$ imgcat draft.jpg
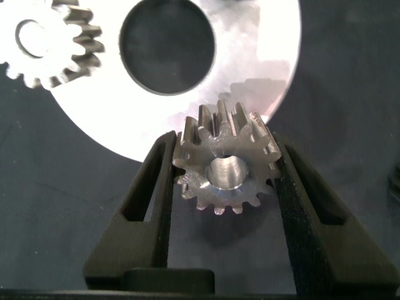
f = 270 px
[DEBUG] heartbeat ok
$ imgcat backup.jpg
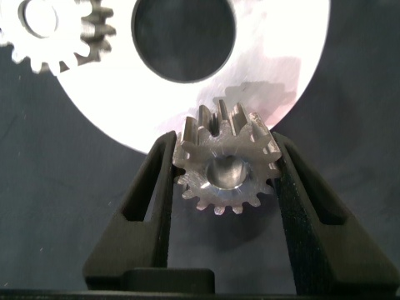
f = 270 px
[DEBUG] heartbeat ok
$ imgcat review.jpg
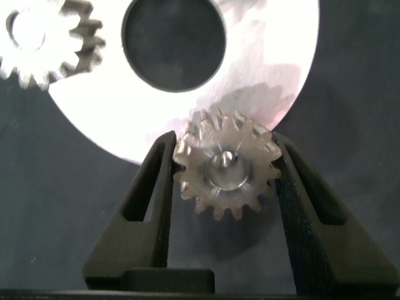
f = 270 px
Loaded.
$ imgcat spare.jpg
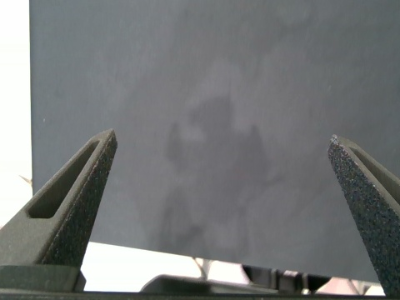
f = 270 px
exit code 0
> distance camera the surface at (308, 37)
345 millimetres
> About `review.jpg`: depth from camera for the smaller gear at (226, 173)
108 millimetres
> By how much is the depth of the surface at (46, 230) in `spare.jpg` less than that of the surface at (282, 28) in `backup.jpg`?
61 millimetres
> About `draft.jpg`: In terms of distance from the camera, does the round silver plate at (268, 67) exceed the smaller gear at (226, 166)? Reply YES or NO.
YES
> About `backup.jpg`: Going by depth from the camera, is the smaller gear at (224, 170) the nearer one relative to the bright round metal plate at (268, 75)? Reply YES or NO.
YES
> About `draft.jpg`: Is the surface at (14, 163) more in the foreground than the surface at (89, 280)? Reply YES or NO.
NO
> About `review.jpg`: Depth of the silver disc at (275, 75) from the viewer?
139 millimetres
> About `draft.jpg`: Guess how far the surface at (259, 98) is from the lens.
154 millimetres
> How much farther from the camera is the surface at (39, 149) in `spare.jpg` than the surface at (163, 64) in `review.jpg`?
263 millimetres
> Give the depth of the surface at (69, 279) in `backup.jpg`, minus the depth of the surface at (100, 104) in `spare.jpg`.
-172 millimetres
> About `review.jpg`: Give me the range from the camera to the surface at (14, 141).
156 millimetres
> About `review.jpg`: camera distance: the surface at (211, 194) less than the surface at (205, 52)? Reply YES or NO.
YES
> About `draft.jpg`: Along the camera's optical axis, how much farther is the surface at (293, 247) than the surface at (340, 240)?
21 millimetres
